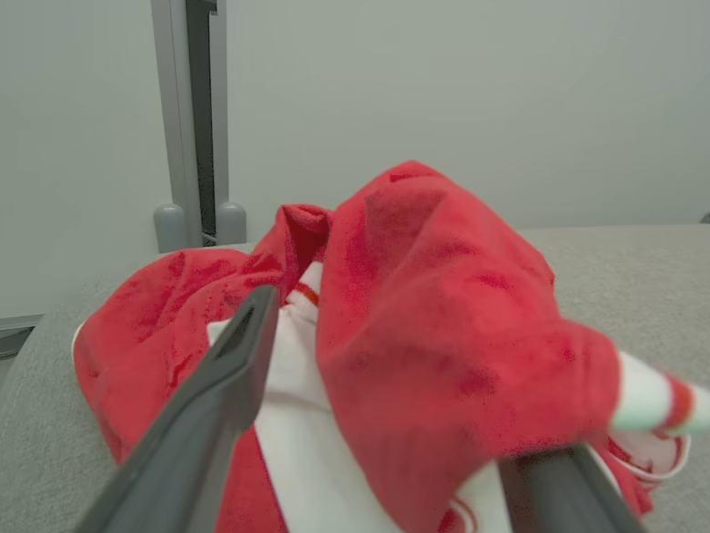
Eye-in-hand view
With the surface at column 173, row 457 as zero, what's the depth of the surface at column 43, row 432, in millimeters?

138 millimeters

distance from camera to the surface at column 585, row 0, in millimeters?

586 millimeters

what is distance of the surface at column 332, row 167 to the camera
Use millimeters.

632 millimeters

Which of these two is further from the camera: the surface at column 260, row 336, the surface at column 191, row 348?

The surface at column 191, row 348

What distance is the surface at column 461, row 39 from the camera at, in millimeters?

574 millimeters

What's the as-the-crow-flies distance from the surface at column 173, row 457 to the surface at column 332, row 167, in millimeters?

592 millimeters

